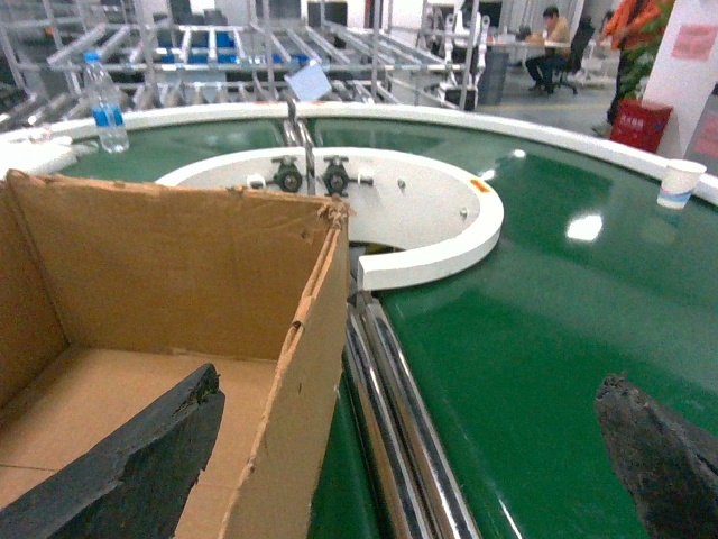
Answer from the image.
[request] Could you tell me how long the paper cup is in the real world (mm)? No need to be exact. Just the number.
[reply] 106
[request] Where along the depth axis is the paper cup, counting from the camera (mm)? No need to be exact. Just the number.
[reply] 916
